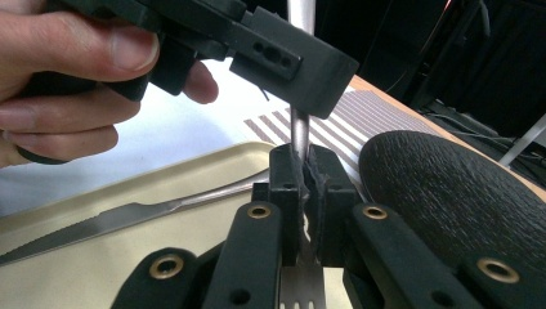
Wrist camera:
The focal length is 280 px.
How far is the knife @ 122,216 from where the picture was taken?

about 21.6 cm

Find the distance between the fork @ 299,131 and the camera.

about 10.0 cm

Which is closer to the camera if you compare pixel 312,95 and pixel 329,35?

pixel 312,95

Give the depth of pixel 426,70 relative to the camera.

about 142.3 cm

